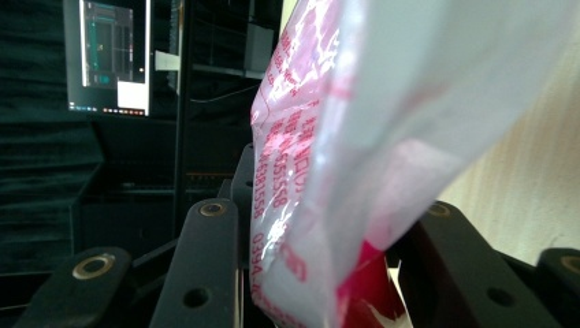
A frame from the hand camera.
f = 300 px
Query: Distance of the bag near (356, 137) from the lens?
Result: about 2.6 inches
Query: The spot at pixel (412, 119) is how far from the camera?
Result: about 2.6 inches
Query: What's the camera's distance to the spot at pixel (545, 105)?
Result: about 5.5 inches
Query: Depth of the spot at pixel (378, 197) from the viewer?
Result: about 2.6 inches
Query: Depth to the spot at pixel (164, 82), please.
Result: about 81.1 inches
